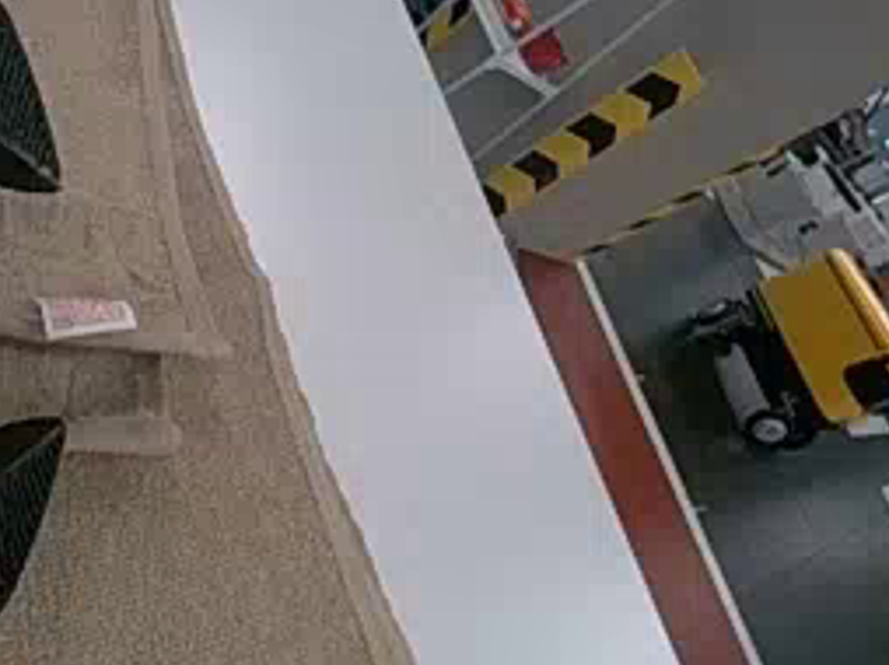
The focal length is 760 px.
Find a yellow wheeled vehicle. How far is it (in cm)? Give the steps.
Location: (813, 358)
Endpoints: (773, 277), (841, 423)
Size in pixels = √((841 - 773)² + (423 - 277)²) = 161 px
True size ≈ 73.5 cm
Distance from the camera = focal length × true size / size in pixels = 760 × 73.5 / 161 = 347.0 cm
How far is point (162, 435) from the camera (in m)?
0.26
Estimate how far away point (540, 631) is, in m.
0.37
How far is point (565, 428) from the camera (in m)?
0.48
